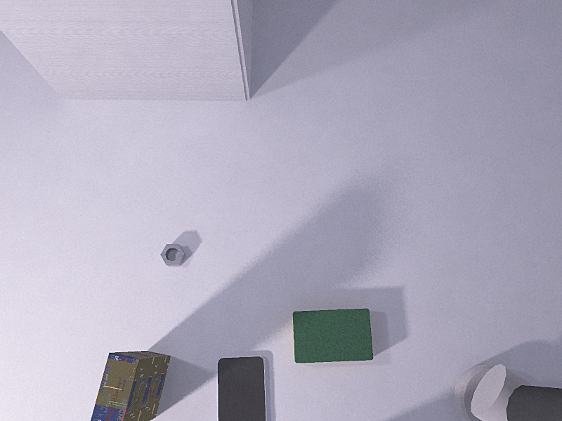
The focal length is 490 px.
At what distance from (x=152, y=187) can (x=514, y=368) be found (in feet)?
2.037

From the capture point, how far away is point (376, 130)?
827 mm

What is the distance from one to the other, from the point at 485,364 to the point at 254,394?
13.51 inches

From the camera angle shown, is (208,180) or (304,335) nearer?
(304,335)

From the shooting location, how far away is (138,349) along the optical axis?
736mm

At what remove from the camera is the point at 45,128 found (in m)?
0.830

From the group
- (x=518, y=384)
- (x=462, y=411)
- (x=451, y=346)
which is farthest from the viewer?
(x=451, y=346)

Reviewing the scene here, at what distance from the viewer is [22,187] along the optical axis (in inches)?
31.61

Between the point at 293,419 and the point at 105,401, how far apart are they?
0.908 ft

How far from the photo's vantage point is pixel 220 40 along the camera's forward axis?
2.208 feet

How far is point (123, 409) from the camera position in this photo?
1.833ft

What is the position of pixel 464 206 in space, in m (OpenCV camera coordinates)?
(0.294, -0.006, 0.792)

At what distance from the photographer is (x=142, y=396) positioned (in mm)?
615

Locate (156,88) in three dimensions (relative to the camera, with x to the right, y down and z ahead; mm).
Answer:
(-203, -199, 804)

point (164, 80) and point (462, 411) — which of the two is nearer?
point (462, 411)

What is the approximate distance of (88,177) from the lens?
807mm

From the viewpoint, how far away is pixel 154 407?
2.260ft

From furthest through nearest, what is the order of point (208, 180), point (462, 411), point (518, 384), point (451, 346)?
point (208, 180) → point (451, 346) → point (462, 411) → point (518, 384)

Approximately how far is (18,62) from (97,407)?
622 mm

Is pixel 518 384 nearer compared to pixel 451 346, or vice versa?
pixel 518 384

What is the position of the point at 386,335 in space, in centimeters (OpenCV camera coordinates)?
(15.9, 18.7, 74.1)

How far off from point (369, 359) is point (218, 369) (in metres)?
0.220

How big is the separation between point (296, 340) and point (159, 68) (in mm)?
453
